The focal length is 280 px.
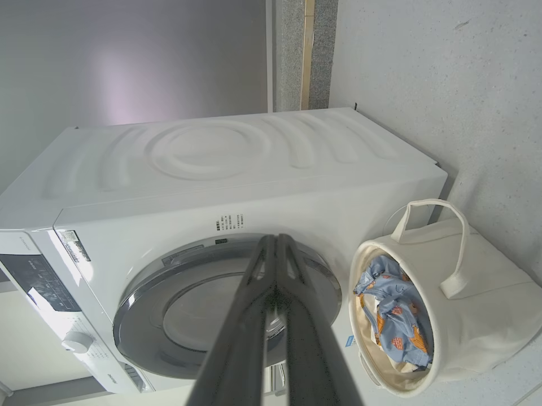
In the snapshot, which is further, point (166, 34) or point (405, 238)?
point (166, 34)

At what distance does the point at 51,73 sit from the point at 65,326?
0.979 meters

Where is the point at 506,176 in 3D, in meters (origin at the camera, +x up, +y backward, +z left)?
(0.044, -0.448, -0.391)

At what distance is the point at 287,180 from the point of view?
50.3cm

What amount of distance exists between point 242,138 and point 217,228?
0.249 meters

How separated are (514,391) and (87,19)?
1.569 m

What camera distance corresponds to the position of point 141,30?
3.430ft

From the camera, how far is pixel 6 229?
0.400m

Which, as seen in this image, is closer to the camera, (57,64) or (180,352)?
(180,352)

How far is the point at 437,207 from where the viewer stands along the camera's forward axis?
576 mm

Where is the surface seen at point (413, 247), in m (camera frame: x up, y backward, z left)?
(-0.073, -0.447, -0.230)

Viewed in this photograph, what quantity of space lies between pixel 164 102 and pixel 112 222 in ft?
3.017

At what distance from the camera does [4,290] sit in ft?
4.114

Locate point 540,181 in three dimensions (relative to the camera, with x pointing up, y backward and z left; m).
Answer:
(0.032, -0.395, -0.401)

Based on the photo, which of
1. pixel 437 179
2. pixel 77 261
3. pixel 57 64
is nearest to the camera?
pixel 77 261

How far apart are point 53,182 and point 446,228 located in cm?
71.3

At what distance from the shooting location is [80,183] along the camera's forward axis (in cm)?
49.0

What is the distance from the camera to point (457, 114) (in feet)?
1.737

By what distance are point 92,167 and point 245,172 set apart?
0.968ft

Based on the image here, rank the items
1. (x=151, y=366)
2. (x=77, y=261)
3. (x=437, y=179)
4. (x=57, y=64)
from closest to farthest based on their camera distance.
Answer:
(x=77, y=261) < (x=437, y=179) < (x=151, y=366) < (x=57, y=64)

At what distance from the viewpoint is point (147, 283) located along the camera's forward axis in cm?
47.1

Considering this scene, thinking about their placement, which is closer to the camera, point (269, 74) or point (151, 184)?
point (151, 184)

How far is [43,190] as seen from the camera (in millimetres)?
475
